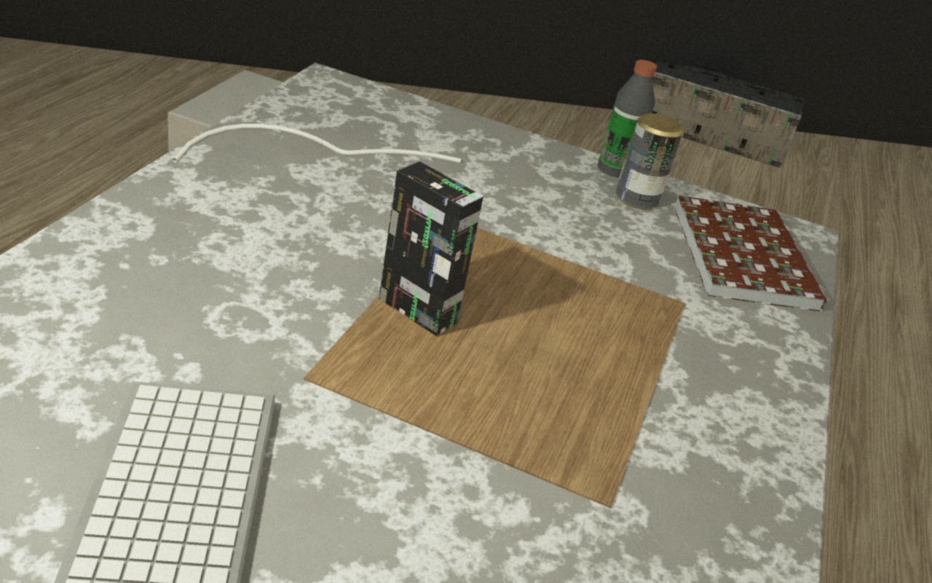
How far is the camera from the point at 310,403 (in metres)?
0.867

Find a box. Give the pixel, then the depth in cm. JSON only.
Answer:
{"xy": [429, 246], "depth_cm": 93.3}

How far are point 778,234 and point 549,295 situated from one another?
395mm

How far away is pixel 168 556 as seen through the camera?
68.5 centimetres

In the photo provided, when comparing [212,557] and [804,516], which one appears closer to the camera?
[212,557]

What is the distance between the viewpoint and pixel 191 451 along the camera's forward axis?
2.542ft

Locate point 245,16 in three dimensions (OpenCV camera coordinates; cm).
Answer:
(-76.8, -95.5, 315.6)

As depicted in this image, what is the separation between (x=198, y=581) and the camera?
672 millimetres

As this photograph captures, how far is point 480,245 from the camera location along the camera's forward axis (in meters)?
1.143

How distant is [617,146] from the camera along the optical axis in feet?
4.401

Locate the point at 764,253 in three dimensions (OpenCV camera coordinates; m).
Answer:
(0.400, -0.050, 1.215)

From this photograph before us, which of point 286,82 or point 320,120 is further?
point 286,82

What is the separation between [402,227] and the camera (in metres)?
0.947

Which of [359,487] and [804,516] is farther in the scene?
[804,516]

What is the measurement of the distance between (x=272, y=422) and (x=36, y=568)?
23.1 cm

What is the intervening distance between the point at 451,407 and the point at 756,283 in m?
0.476

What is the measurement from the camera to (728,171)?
3.237 meters

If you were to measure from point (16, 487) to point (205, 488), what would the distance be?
0.493 ft
